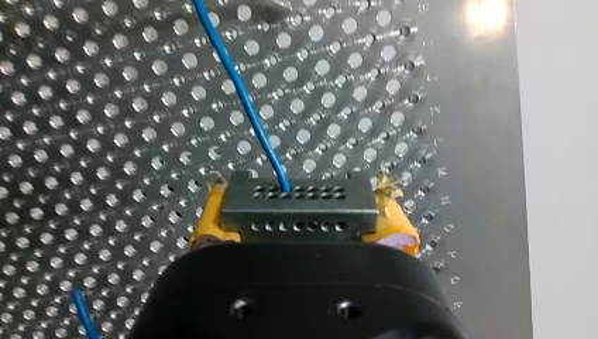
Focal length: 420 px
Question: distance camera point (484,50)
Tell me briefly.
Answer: The camera is 10.8 in from point (484,50).

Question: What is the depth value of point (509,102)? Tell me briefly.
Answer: It's about 11.2 in away.

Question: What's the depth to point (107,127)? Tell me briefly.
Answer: Roughly 11.3 in from the viewpoint.

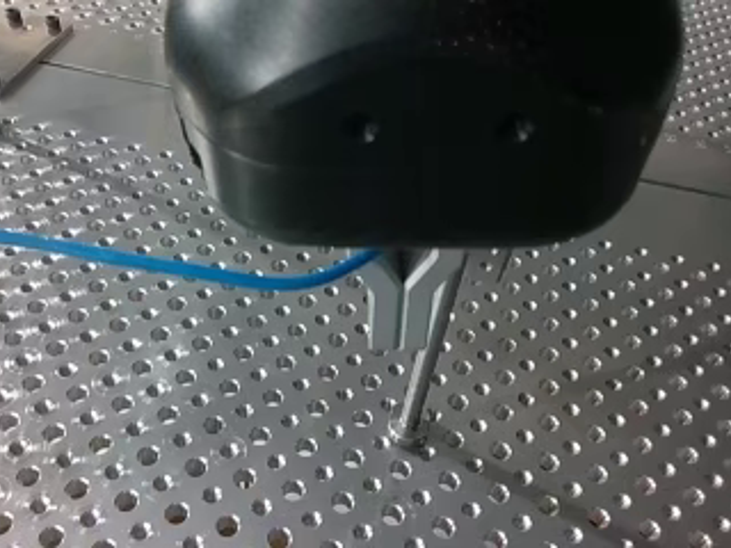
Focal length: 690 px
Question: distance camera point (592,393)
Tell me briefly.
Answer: The camera is 12.7 in from point (592,393).

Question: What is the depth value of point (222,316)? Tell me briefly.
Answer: It's about 13.2 in away.

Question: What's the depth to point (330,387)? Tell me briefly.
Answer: Roughly 12.1 in from the viewpoint.

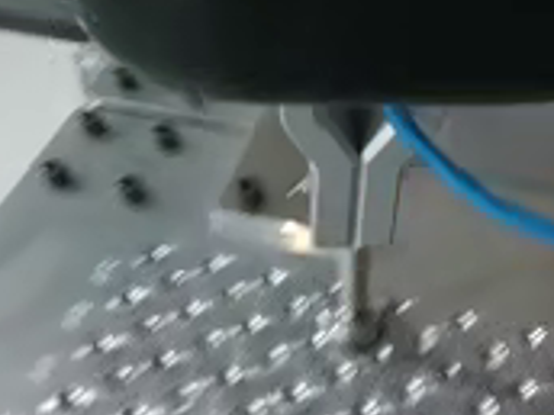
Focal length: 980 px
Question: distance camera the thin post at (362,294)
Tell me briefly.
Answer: The camera is 11.1 in from the thin post at (362,294).

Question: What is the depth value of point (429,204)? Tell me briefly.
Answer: It's about 13.1 in away.

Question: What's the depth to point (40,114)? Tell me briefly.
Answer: Roughly 59.3 in from the viewpoint.

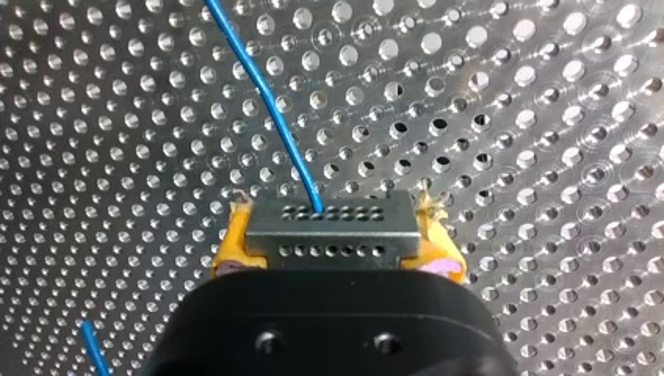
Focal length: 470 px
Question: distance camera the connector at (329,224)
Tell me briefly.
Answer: The camera is 4.6 in from the connector at (329,224).

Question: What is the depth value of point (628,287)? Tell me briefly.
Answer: It's about 9.4 in away.

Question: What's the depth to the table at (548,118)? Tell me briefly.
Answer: Roughly 8.5 in from the viewpoint.

